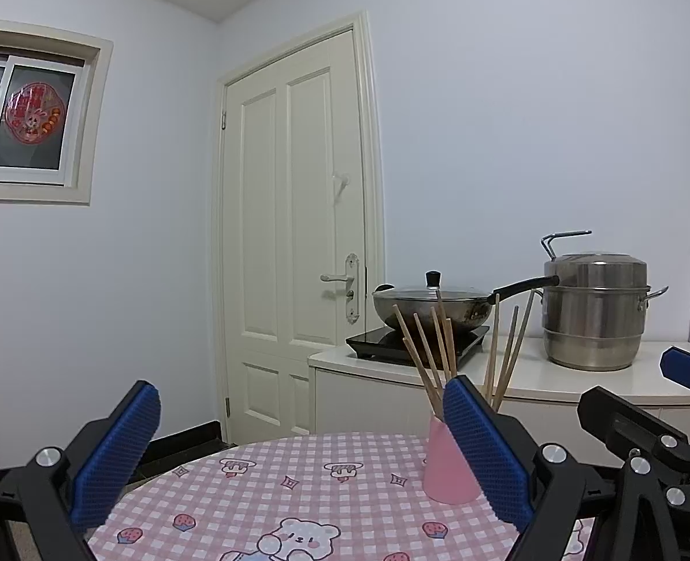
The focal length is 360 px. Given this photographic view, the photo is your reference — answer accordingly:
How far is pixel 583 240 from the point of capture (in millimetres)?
885

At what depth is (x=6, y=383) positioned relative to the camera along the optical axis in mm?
893

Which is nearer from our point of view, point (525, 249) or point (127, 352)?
point (525, 249)

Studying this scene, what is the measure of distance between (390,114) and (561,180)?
64.2cm

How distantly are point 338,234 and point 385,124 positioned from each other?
0.450 m

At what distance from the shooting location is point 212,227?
174.0cm

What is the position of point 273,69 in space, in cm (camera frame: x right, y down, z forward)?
(-32.6, -103.3, 151.3)

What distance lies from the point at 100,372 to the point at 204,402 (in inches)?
24.47

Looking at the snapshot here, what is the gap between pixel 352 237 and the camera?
51.74 inches

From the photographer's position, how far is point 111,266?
4.366 ft

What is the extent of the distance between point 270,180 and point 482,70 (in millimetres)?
1003

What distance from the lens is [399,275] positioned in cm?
122.2

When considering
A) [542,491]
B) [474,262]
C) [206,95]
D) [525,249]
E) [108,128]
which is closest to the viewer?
[542,491]

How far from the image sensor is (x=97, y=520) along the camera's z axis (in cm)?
5.7

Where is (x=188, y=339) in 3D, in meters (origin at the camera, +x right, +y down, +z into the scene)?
(-0.780, 0.298, 1.666)

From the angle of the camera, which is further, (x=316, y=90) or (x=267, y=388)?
(x=267, y=388)

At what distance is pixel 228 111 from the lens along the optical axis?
168.4cm

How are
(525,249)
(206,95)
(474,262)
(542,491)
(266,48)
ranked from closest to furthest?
(542,491) < (525,249) < (474,262) < (266,48) < (206,95)

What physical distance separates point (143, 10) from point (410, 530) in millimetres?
2301

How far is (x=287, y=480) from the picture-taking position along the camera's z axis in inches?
16.49

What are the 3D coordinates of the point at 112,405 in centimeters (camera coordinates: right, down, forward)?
(-103.8, 57.6, 130.4)

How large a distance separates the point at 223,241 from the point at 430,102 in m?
1.170

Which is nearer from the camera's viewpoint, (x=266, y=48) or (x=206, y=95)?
(x=266, y=48)
